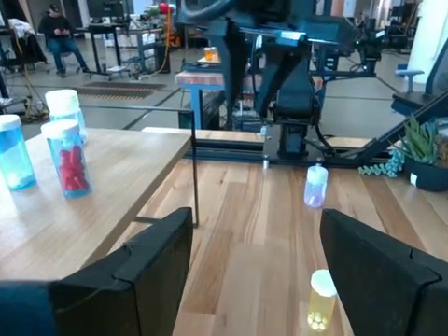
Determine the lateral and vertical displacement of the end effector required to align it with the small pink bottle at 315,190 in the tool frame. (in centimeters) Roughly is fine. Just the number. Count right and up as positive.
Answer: [12, -14]
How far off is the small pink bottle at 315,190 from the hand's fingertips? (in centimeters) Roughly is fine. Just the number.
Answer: 40
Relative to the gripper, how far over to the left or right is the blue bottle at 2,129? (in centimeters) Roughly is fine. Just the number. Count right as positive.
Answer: -20
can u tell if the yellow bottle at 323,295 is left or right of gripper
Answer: right
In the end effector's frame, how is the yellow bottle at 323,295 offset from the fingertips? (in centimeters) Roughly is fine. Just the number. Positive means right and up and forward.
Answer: [7, -15, 13]
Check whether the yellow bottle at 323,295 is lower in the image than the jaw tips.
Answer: yes
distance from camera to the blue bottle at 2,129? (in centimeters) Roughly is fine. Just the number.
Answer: 25
